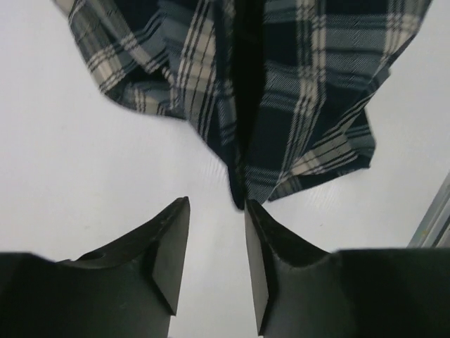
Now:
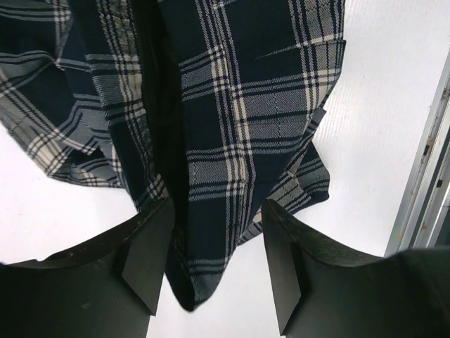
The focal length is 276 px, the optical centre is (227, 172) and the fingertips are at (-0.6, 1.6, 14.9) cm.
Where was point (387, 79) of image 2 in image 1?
out of view
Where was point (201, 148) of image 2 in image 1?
[279, 62]
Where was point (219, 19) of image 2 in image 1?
out of view
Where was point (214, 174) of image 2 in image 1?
[288, 86]
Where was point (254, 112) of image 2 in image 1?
[333, 43]
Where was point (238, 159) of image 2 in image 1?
[310, 82]
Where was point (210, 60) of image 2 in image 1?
out of view
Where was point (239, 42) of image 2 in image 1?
out of view
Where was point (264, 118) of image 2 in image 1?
[341, 51]
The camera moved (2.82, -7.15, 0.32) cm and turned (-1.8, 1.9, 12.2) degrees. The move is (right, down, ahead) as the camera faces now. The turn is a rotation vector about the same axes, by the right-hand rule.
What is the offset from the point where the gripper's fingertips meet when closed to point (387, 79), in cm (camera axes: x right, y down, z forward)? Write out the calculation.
Same point in image 1: out of view, so can't triangulate
Depth by eye ≈ 26.7 cm
Right of the camera ≈ 15.8 cm
Down from the camera ≈ -9.2 cm
Offset = (right, down, depth) − fingertips = (15.8, -9.2, 26.7) − (-0.6, 1.6, 14.9) = (16.4, -10.8, 11.8) cm
Between the fingers? no
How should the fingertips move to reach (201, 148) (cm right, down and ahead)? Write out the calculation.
Same point in image 1: (279, 62)
Lens distortion: small
Corrected for the turn = (279, 62) rotated by (1.8, -1.9, -12.2) degrees = (245, 45)
Disparity in y = 45 − 148 = -103 px
Pixels from centre = 45 − 172 = -127 px
Depth = (focal length × move down − pixels from centre × move ahead) / disparity = (276 × (-7.15) − (-127) × 0.32) / (-103) = (-1973.4 − (-40.64)) / (-103) = -1932.76 / (-103) = 18.8 cm
Right of the camera = (x − centre x) × depth / focal length = (201 − 227) × 18.8 / 276 = -1.8 cm
Down from the camera = (y − centre y) × depth / focal length = (148 − 172) × 18.8 / 276 = -1.6 cm
Offset = (right, down, depth) − fingertips = (-1.8, -1.6, 18.8) − (-0.6, 1.6, 14.9) = (-1.2, -3.2, 3.9) cm
Between the fingers? no
